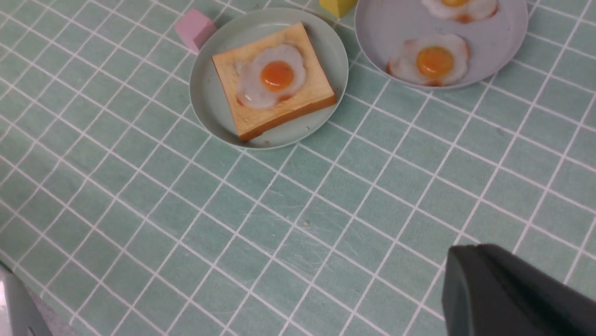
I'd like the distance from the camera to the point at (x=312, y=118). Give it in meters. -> 0.473 m
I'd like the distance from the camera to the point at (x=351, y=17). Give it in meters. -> 0.518 m
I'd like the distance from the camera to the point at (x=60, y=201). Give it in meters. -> 0.494 m
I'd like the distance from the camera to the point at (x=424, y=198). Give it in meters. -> 0.429 m
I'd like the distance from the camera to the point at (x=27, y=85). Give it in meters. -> 0.567 m
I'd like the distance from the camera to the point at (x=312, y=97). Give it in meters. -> 0.464 m
